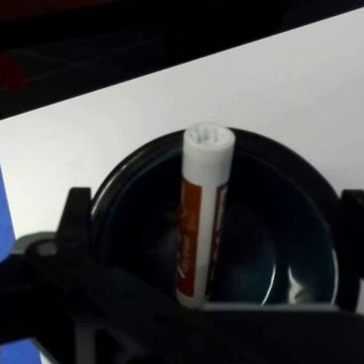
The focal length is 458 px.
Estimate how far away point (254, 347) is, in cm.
8.3
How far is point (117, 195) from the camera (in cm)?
18.1
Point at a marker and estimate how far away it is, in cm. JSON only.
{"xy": [201, 227], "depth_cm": 18.1}
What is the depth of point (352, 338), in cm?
8.8
